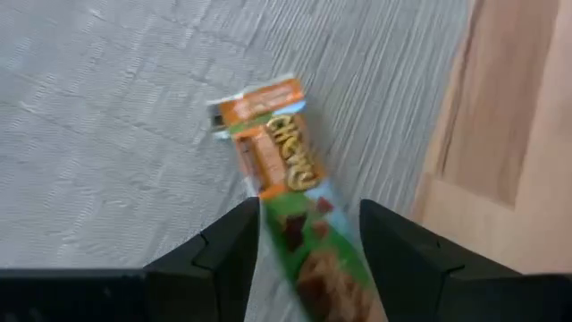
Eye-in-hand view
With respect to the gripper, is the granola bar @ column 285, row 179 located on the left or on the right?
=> left
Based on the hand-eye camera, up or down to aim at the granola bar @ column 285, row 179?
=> up
